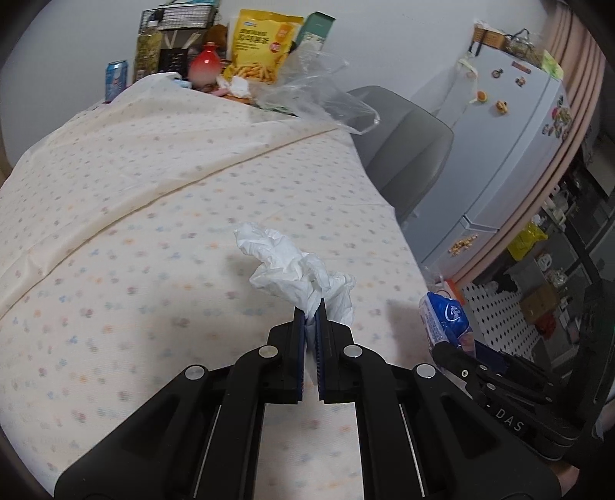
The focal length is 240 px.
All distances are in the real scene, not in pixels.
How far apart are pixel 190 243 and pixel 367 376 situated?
198 millimetres

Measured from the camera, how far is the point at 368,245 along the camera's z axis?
11.37 inches

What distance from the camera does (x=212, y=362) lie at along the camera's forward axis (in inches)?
5.78

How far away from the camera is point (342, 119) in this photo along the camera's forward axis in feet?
1.693

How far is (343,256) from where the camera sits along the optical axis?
26.0cm

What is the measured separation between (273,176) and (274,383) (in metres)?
0.295

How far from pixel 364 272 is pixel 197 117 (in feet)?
1.355

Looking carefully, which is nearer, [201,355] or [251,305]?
[201,355]

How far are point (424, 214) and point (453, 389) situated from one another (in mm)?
1271

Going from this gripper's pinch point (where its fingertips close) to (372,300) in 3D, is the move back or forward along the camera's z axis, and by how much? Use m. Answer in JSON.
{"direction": "forward", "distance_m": 0.102}

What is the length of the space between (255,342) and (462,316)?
0.584ft

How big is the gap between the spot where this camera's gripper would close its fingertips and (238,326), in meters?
0.073

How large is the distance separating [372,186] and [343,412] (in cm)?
36.3

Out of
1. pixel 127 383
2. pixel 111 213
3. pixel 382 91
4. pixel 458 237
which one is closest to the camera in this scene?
pixel 127 383

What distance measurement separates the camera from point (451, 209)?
0.990 m

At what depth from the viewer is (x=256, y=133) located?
0.342 metres

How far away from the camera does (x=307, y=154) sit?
403mm

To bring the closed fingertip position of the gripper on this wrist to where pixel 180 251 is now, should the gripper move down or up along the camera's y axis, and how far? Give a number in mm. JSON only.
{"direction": "up", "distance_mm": 30}

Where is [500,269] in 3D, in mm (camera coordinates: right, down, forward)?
(1688, 201, 1553)

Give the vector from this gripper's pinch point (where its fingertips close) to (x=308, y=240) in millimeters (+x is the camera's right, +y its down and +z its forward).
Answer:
(1, -41, 128)

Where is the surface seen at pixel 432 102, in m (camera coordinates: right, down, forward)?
(0.647, -0.744, 0.932)

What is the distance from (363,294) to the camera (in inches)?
9.21

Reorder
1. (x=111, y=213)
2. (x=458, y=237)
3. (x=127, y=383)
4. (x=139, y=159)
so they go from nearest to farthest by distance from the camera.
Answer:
(x=127, y=383) < (x=111, y=213) < (x=139, y=159) < (x=458, y=237)

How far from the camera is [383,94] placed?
2.286 ft

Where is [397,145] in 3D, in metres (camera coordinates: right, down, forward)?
(0.294, -0.332, 0.687)

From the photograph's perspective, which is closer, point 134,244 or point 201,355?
point 201,355

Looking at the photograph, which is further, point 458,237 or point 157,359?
point 458,237
